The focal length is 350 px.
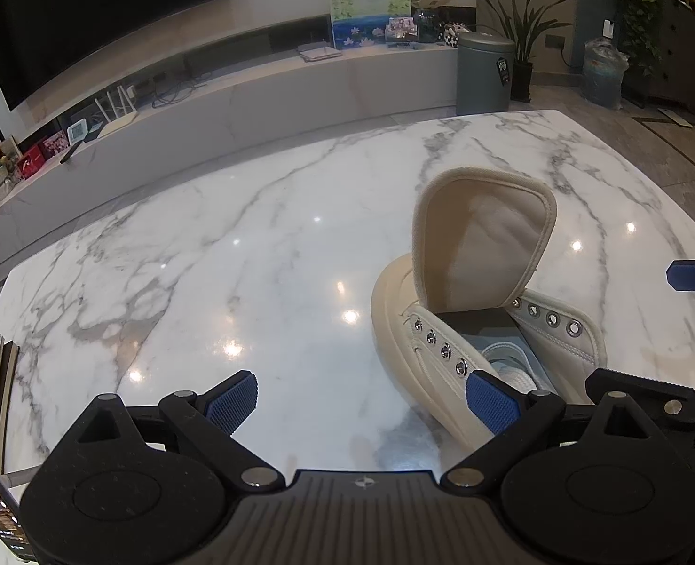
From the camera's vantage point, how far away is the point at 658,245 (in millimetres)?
304

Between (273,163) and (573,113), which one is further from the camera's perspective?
(573,113)

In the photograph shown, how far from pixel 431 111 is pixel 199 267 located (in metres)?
1.440

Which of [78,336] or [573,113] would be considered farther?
[573,113]

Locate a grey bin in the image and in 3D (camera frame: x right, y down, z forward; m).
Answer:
(485, 72), at (0.549, -0.860, 1.161)

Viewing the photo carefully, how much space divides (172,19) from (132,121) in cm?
48.6

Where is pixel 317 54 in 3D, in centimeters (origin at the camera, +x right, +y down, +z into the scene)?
(-13.8, -97.9, 127.8)

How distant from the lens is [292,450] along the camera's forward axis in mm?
228

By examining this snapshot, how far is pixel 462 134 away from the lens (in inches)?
19.30

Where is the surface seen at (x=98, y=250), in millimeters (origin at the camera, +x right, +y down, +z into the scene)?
(-369, -49, 421)

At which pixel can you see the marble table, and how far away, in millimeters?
[215, 260], 367 millimeters

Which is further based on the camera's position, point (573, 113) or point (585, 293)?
point (573, 113)

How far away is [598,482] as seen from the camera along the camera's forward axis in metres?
0.043

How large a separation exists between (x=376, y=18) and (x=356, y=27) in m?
0.106

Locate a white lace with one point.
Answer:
[511, 368]

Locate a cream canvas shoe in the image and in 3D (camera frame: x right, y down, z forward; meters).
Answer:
(403, 316), at (0.037, 0.023, 0.229)

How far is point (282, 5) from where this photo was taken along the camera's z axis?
3.811 feet

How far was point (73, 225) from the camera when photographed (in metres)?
1.304

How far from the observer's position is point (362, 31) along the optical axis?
4.280 ft

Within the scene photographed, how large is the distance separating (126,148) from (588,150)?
5.170 feet

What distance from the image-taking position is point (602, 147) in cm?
45.4
